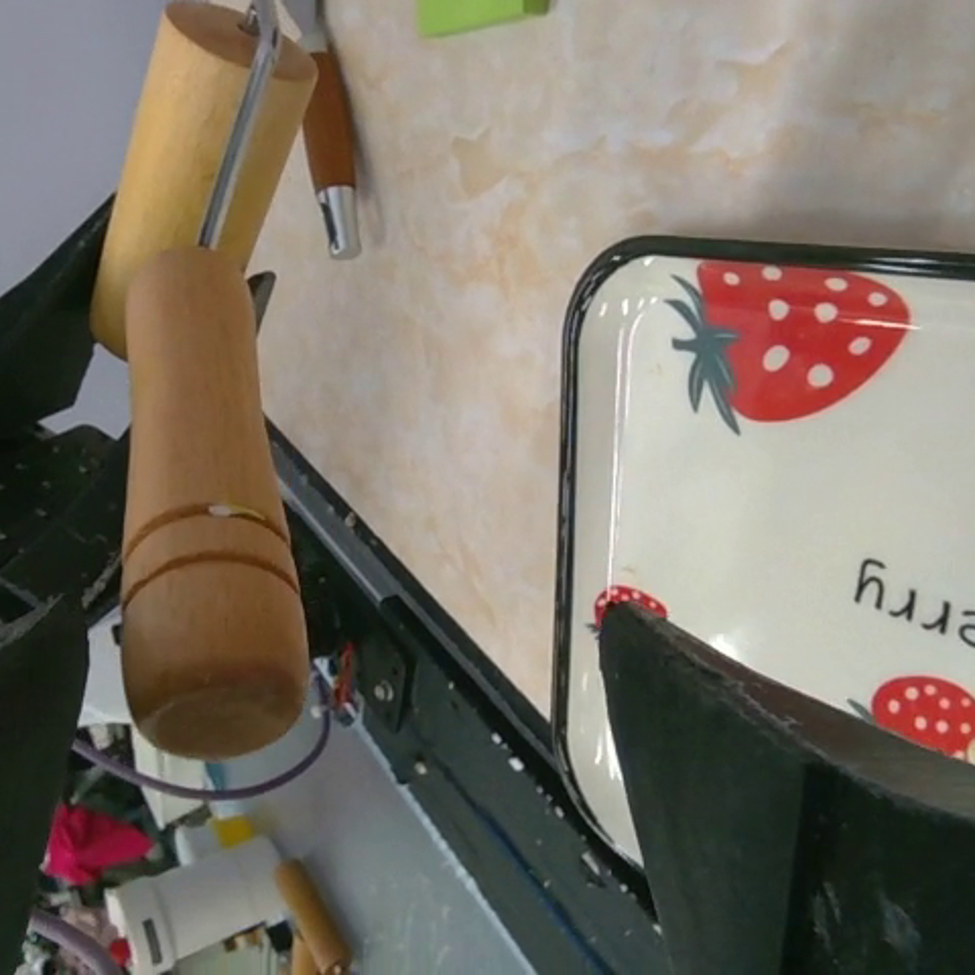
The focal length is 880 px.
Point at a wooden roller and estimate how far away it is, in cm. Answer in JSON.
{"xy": [214, 634], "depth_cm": 12.7}
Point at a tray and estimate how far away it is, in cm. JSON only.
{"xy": [896, 447], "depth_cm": 25.6}
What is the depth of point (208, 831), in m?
0.93
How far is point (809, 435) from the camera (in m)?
0.28
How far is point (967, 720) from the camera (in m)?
0.26
